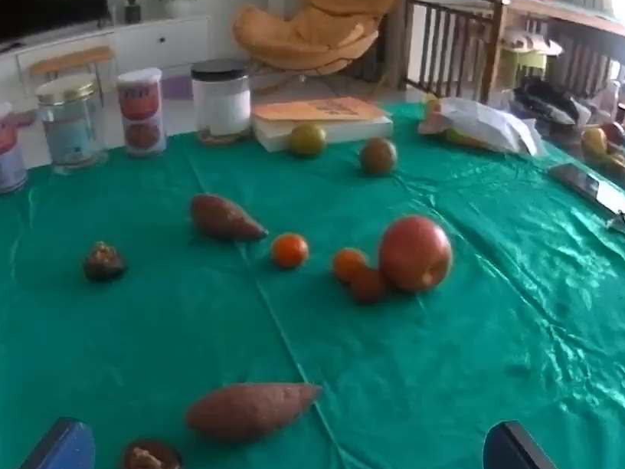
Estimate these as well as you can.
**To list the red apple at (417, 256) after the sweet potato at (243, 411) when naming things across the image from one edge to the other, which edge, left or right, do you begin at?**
left

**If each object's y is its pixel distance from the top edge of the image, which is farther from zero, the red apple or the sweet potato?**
the sweet potato

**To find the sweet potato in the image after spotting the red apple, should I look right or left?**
left

